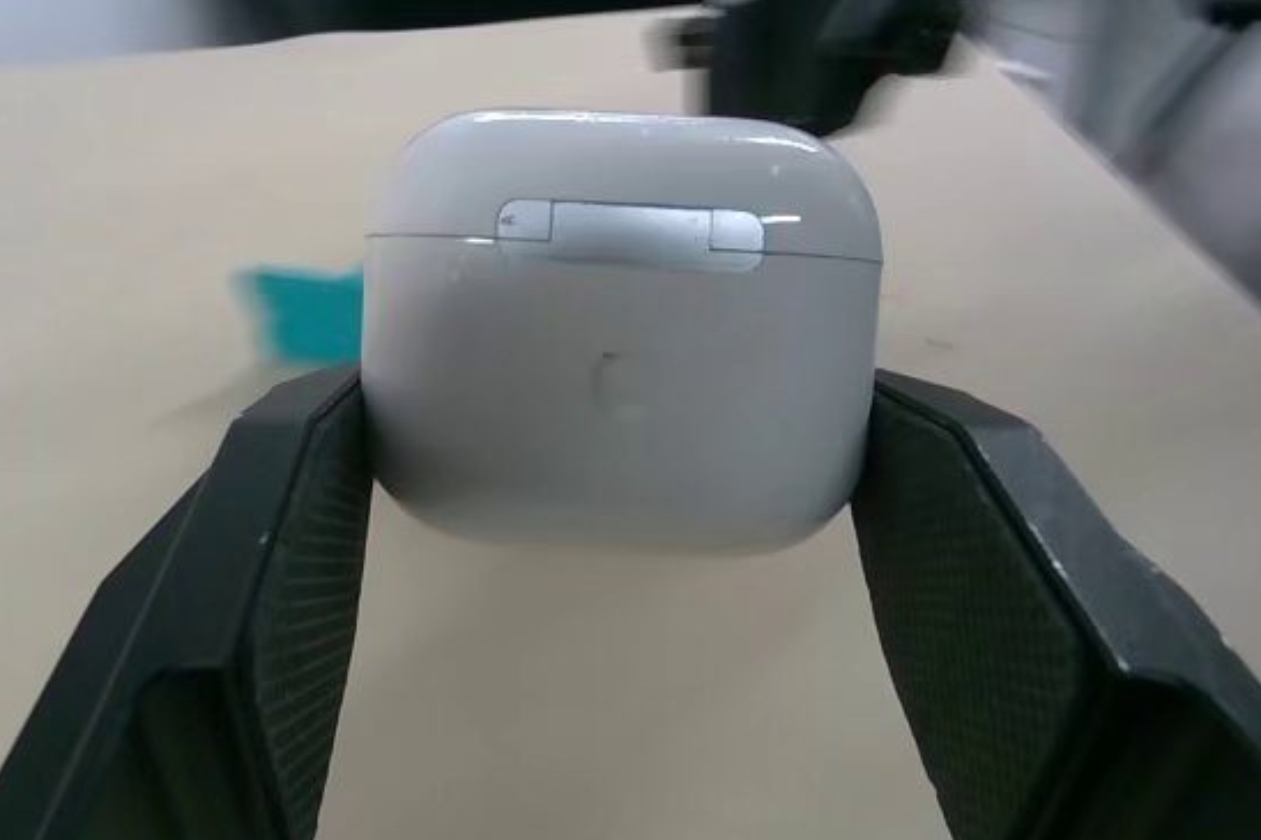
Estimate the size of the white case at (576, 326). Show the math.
True span ≈ 5.0 cm
Edge pixels: (368, 316), (873, 341)
Span in pixels = √((873 - 368)² + (341 - 316)²) = 506 px
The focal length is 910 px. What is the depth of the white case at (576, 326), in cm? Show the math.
Distance = focal length · true span / span in pixels = 910 · 5.0 / 506 = 9.0 cm
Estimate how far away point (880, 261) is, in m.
0.089
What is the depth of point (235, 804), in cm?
6.2
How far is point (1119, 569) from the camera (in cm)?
6.2
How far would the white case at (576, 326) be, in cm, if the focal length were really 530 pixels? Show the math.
Distance = focal length · true span / span in pixels = 530 · 5.0 / 506 = 5.2 cm
